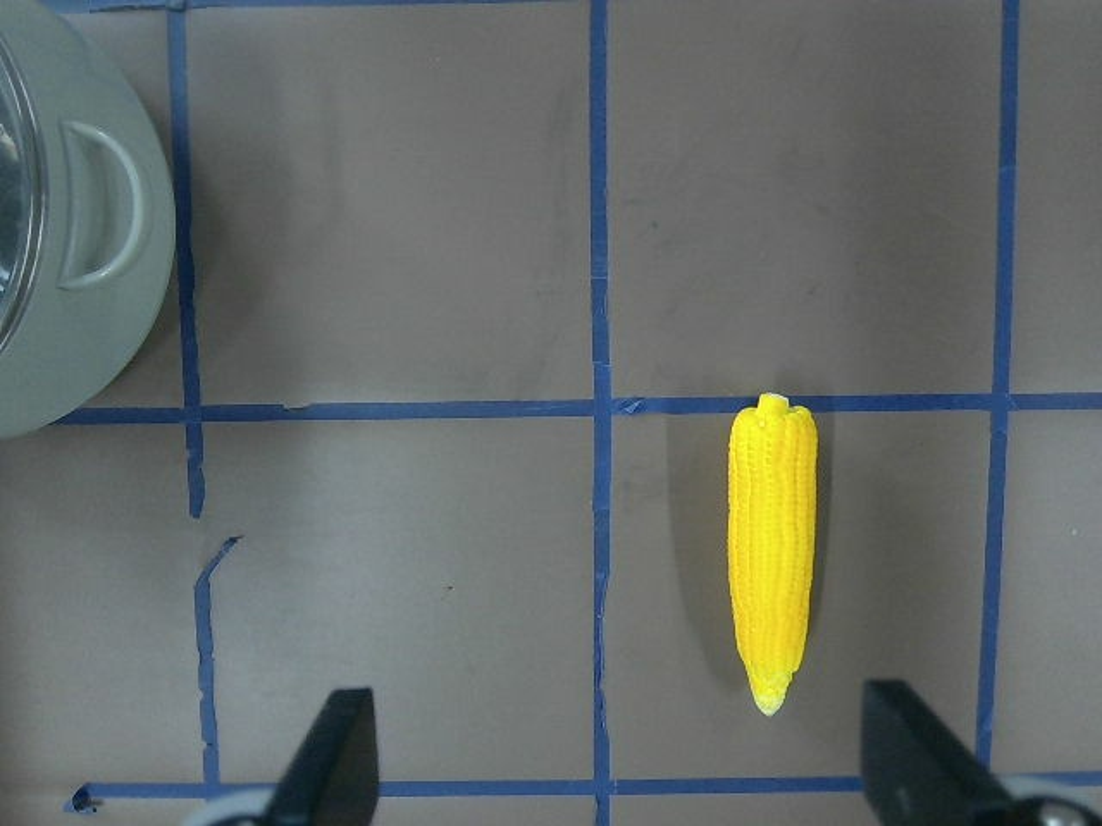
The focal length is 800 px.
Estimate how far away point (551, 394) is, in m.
0.475
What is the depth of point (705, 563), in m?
0.484
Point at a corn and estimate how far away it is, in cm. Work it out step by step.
Position in the image: (770, 472)
Endpoints: (767, 715), (774, 395)
Span in the image = √((774 − 767)² + (715 − 395)²) = 320 px
Actual span ≈ 18.7 cm
Depth = focal length × actual span ÷ span in the image = 800 × 18.7 ÷ 320 = 46.8 cm
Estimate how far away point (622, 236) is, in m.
0.466
